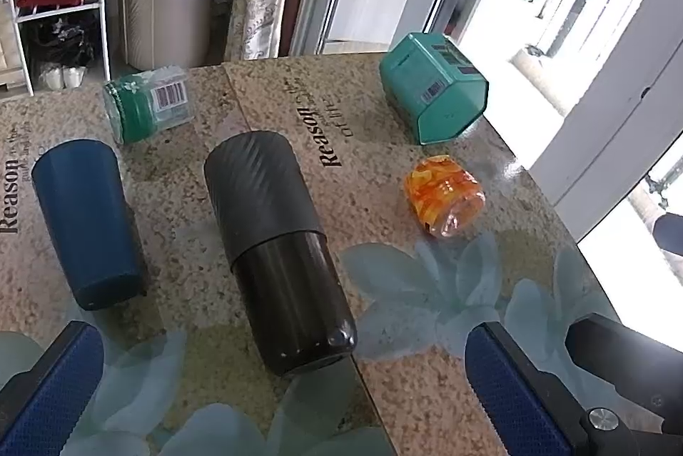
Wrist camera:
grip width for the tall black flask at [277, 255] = 71 mm.
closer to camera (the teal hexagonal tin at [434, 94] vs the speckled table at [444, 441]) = The speckled table.
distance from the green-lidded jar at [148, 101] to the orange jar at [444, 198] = 279 mm.
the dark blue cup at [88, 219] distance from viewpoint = 287 mm.
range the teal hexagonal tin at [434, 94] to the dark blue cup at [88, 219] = 347 mm.
